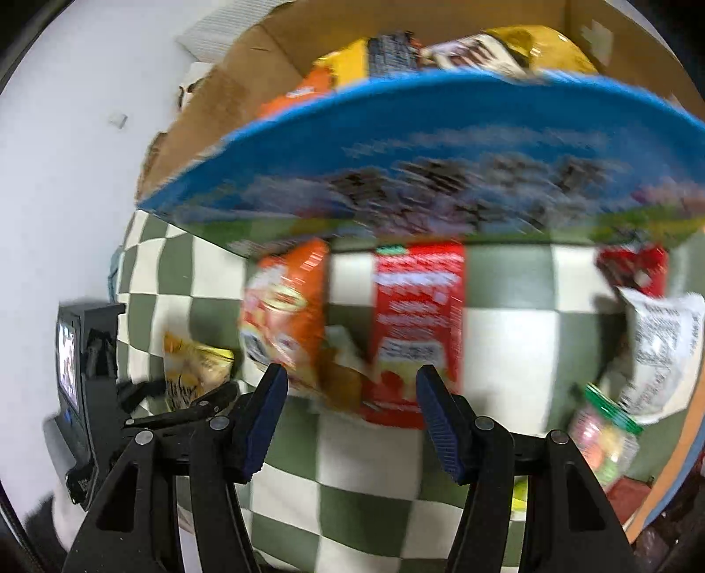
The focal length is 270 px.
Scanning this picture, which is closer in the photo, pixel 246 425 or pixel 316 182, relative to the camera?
pixel 246 425

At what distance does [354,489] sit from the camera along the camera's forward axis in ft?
0.511

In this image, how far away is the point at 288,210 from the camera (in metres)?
0.126

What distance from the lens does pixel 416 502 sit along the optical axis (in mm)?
140

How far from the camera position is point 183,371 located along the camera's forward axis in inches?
7.88

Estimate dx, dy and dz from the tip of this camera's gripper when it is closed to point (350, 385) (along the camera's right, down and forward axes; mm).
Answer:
(-2, 18, 31)

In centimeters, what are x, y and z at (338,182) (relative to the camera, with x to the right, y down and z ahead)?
(-0.5, -4.4, 10.0)

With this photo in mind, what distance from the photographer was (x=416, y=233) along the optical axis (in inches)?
5.60

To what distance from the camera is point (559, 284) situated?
4.79 inches

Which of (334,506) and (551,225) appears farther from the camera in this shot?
(334,506)

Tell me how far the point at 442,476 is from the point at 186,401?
0.210m

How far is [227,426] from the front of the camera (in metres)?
0.065

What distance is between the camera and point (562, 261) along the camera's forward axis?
0.400 ft

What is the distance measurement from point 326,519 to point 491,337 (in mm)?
181

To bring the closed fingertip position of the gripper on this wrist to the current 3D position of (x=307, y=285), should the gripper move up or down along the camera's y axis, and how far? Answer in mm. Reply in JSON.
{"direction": "up", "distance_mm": 43}

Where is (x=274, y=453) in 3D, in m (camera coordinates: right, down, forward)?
(-0.060, 0.122, 0.182)

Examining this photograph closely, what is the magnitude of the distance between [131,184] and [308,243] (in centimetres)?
107.0

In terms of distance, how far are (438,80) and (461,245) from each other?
0.112 metres

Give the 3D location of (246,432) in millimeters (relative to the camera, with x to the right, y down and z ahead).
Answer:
(-30, 39, 67)

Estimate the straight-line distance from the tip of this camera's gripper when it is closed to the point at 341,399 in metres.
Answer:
0.043

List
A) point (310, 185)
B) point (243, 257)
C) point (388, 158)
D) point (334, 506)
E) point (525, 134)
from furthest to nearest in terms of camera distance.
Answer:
point (243, 257)
point (334, 506)
point (310, 185)
point (388, 158)
point (525, 134)

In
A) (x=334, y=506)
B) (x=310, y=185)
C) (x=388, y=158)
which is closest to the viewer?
(x=388, y=158)

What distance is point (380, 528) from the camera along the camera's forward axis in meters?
0.144

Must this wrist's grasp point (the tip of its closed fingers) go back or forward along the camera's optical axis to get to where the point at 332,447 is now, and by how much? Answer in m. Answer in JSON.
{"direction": "forward", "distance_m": 0.036}

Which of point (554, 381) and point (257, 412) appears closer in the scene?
point (257, 412)

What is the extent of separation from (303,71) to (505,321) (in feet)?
0.990

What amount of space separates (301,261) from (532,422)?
0.170 metres
